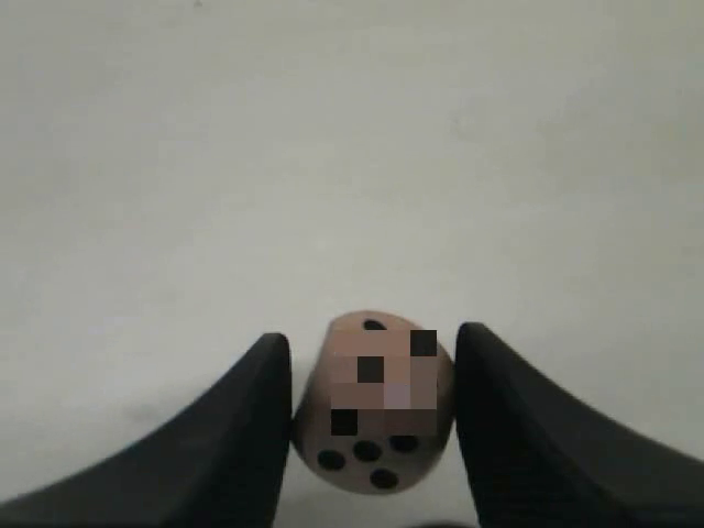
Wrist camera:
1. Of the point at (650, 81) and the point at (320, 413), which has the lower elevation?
The point at (650, 81)
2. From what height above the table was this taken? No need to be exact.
Approximately 217 millimeters
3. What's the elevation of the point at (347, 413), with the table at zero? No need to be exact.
Approximately 107 millimeters
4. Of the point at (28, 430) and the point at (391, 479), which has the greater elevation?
The point at (391, 479)
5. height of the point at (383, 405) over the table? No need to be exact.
Approximately 109 millimeters
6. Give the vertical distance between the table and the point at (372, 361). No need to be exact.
Approximately 105 millimeters
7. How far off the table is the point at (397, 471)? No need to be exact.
Approximately 97 millimeters
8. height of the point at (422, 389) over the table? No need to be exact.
Approximately 107 millimeters
